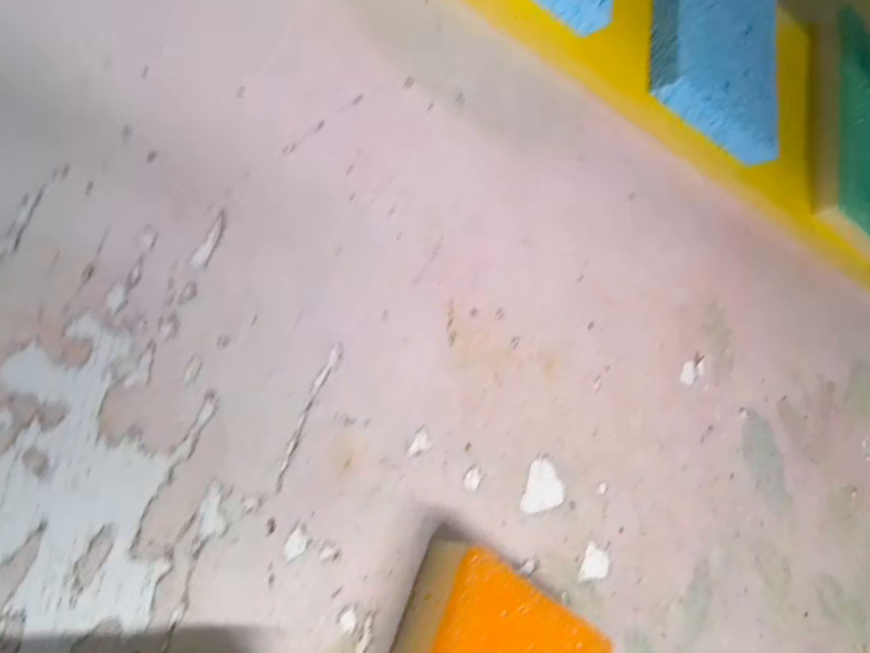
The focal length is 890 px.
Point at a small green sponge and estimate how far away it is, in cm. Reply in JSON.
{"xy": [861, 138], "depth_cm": 46.6}
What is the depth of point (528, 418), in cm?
30.7
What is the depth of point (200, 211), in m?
0.232
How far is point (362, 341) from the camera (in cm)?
26.2
